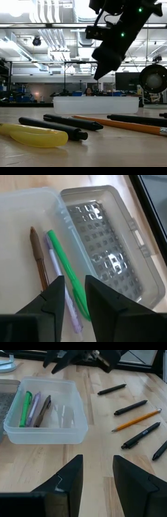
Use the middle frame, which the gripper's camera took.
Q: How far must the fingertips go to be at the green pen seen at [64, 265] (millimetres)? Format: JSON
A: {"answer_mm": 95}
